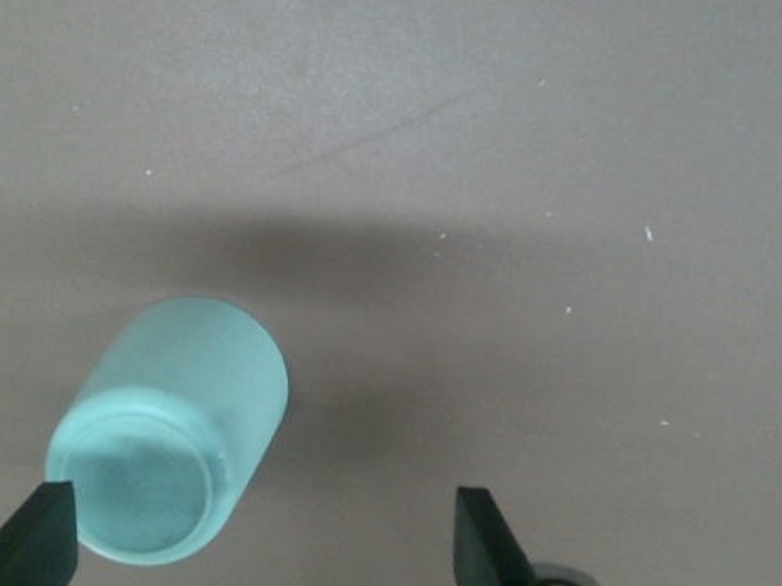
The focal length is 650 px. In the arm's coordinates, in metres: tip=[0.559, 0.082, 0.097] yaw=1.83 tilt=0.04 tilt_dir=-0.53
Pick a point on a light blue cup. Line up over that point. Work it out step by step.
Light blue cup: pixel (160, 443)
Spot straight below the gripper: (291, 380)
Error right in the image ≈ -0.032 m
Error up in the image ≈ 0.007 m (measured in the arm's xy plane; from this camera angle, the point appears below the landing spot)
Image right, in the arm's axes = (cos(yaw), sin(yaw)) = (cos(1.83), sin(1.83)) = (-0.256, 0.967)
Image up, in the arm's axes = (-sin(yaw), cos(yaw)) = (-0.967, -0.256)
Move = error right × image right + error up × image up = -0.032 × (-0.256, 0.967) + 0.007 × (-0.967, -0.256) = (0.001, -0.033) m
Target = tip + move = (0.559, 0.082) + (0.001, -0.033) = (0.560, 0.049) m
Distance to move = √(0.001² + (-0.033)²) = 0.033 m
Lined up before the move (within 0.02 m)? 0.033 ≥ 0.02, so no
